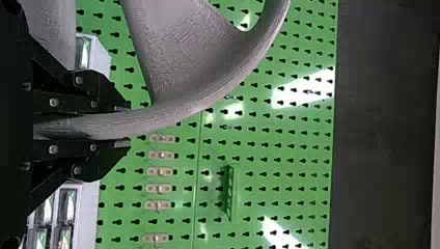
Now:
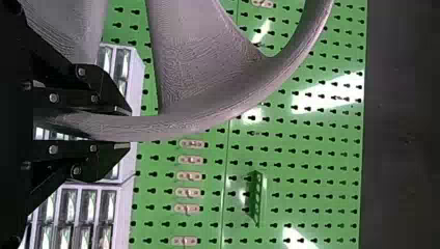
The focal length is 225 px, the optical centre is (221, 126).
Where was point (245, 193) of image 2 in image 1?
[218, 188]
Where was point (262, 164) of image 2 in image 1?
[234, 158]
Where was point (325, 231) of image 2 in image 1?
[297, 223]
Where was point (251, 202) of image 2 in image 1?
[224, 197]
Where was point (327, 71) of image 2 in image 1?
[299, 65]
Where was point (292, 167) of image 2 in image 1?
[264, 161]
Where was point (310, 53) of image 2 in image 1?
[283, 46]
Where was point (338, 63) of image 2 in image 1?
[310, 57]
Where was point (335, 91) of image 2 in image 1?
[307, 85]
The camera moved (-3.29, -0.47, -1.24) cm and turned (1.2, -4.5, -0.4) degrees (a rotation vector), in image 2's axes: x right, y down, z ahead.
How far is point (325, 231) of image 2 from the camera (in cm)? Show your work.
In image 1: (297, 223)
Lens distortion: small
With the camera's turn undone = (297, 223) rotated by (-1.2, 4.5, 0.4) degrees = (317, 232)
Shift in x = 317 - 325 = -8 px, too small to triangulate
Depth ≈ 74.1 cm
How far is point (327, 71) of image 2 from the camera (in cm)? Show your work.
In image 1: (299, 65)
Lens distortion: small
With the camera's turn undone = (299, 65) rotated by (-1.2, 4.5, 0.4) degrees = (319, 69)
Shift in x = 319 - 327 = -8 px, too small to triangulate
Depth ≈ 77.3 cm
